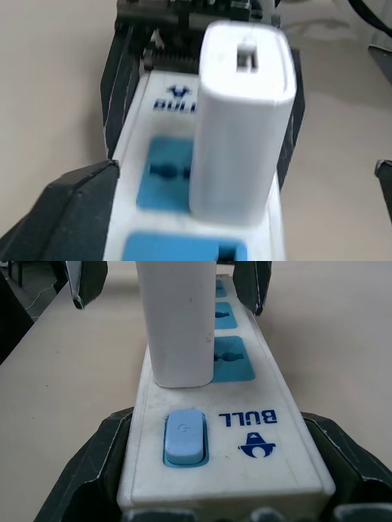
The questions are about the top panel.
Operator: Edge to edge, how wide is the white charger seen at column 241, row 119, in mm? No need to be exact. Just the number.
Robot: 23
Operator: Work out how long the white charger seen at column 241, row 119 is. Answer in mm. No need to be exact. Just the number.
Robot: 59
